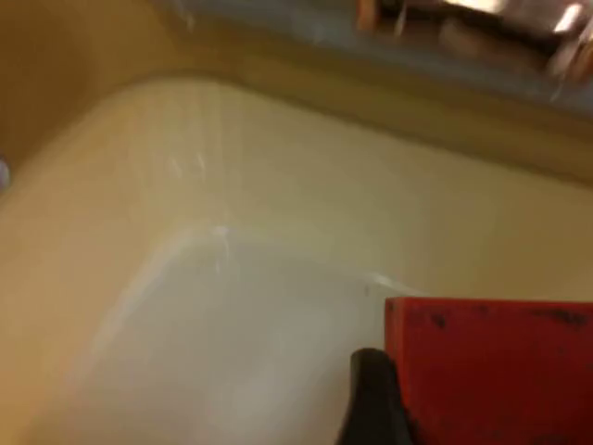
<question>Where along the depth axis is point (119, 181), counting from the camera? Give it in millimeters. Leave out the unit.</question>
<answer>294</answer>
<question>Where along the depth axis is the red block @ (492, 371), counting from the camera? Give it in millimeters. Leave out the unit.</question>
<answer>92</answer>
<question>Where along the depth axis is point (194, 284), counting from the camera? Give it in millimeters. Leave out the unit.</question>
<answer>347</answer>
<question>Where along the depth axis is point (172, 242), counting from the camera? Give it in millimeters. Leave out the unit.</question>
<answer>358</answer>
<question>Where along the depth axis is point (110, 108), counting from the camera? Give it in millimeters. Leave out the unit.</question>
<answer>262</answer>
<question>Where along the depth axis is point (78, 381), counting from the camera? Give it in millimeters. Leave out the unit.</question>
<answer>306</answer>
